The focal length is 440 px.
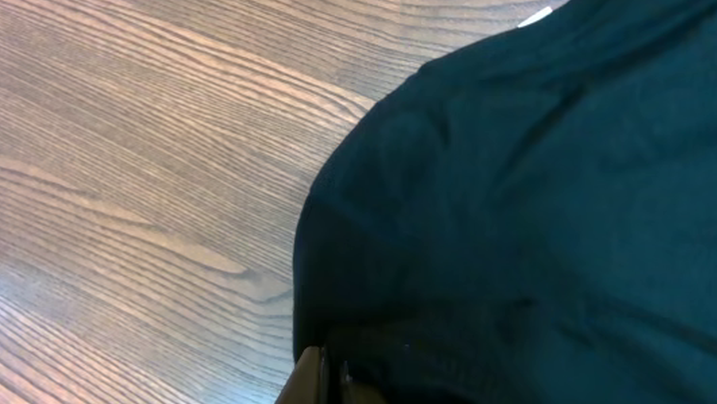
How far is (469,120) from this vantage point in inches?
13.18

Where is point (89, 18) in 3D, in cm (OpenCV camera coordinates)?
(-23.5, -16.1, 37.4)

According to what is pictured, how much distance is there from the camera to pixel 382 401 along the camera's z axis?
68mm

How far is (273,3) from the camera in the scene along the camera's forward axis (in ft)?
1.168

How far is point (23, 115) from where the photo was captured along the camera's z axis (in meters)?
0.378

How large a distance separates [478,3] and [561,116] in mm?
105

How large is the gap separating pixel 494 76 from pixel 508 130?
0.138 feet

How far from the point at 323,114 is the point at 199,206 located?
0.417 feet

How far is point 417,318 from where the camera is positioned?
13.00 inches

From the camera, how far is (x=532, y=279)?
329 millimetres

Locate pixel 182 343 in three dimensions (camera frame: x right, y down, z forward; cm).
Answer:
(-14.7, 11.8, 35.5)

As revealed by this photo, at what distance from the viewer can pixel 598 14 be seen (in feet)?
1.069

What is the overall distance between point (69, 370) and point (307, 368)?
0.393 metres

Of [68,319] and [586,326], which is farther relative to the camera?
[68,319]

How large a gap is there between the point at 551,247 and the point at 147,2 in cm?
38.3

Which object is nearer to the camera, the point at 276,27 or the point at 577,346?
the point at 577,346

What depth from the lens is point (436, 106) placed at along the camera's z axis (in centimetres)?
33.8

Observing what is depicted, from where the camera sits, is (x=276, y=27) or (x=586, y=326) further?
(x=276, y=27)

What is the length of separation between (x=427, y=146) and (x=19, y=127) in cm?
36.0

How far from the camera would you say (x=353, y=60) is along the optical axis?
34.7 centimetres

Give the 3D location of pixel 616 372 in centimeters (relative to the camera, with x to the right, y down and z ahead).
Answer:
(18.5, 12.3, 31.9)
